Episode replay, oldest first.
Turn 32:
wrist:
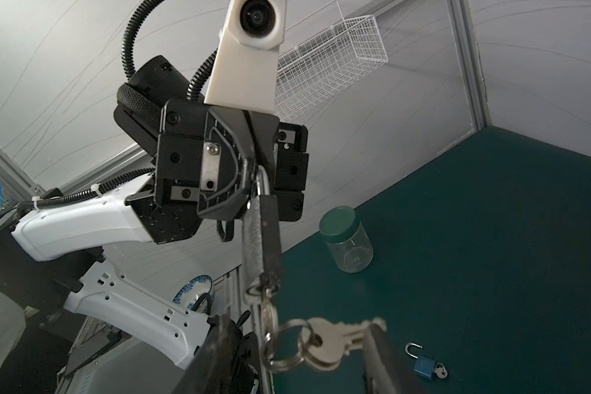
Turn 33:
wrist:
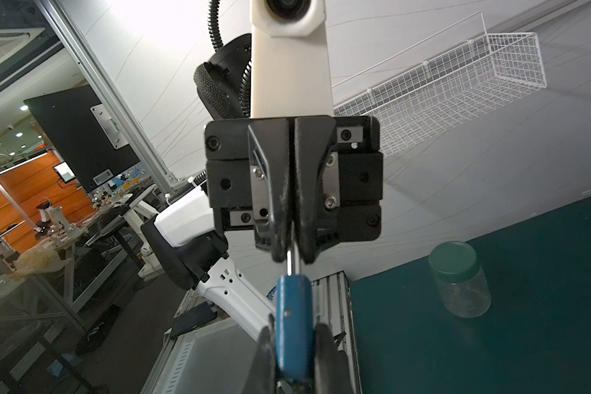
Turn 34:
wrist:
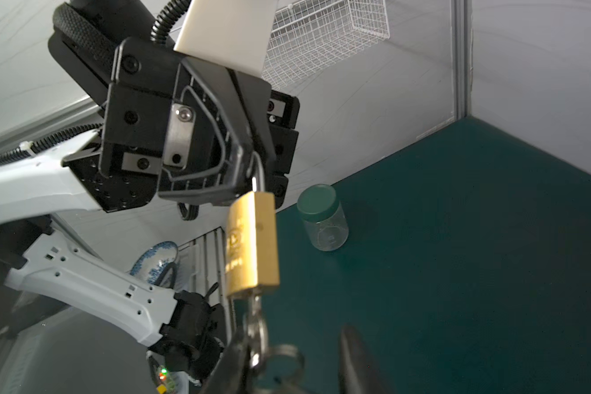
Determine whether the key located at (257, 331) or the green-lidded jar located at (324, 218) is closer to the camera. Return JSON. {"estimate": "key"}
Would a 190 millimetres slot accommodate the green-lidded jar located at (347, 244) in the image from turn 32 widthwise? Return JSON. {"estimate": true}
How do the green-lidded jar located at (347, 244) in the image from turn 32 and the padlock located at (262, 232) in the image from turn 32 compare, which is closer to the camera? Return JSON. {"estimate": "padlock"}
